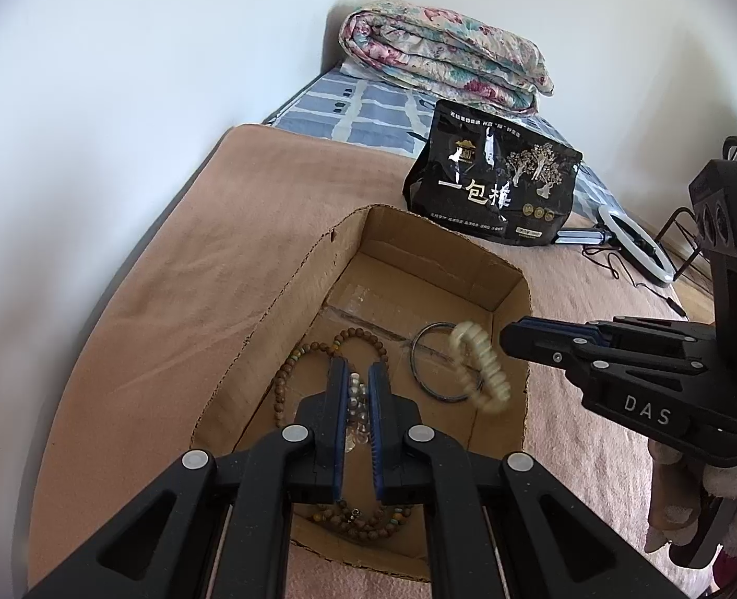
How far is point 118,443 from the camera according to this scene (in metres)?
0.163

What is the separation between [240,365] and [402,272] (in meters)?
0.194

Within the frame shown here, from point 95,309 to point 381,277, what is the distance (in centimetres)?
28.9

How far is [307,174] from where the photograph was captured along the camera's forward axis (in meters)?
0.407

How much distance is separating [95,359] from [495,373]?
335mm

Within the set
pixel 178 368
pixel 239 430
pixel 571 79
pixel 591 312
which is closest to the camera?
pixel 239 430

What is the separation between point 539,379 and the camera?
282 mm

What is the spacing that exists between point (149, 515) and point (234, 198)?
0.361m

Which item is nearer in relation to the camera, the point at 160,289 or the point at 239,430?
the point at 239,430

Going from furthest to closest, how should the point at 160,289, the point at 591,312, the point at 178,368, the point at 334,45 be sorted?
1. the point at 334,45
2. the point at 591,312
3. the point at 160,289
4. the point at 178,368

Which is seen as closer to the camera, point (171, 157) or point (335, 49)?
point (171, 157)

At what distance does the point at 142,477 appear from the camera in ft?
0.513

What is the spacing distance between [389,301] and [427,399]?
9.7 centimetres

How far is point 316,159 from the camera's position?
16.93 inches

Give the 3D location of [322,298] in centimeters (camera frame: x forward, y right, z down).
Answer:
(27.2, -3.9, -0.1)

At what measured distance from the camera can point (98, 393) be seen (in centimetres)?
17.7

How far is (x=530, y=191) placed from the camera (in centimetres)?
37.7

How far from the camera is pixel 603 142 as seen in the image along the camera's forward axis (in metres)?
1.298

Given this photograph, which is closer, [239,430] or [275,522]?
[275,522]

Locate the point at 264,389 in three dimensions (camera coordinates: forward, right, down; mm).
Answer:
(212, -72, 64)

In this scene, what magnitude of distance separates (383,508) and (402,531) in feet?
0.081

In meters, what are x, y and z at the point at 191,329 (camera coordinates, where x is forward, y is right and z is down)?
(0.236, -0.145, 0.025)

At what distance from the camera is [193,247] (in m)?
0.288
